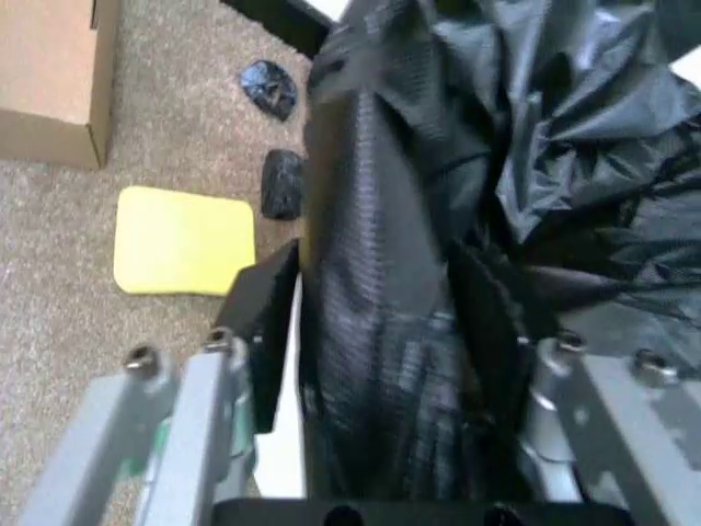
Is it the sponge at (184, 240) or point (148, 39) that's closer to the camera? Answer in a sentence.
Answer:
Pretty sure it's the sponge at (184, 240).
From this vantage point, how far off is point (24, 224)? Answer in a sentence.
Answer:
It's roughly 0.277 m from the lens.
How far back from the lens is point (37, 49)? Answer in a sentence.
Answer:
It's 0.261 m away.
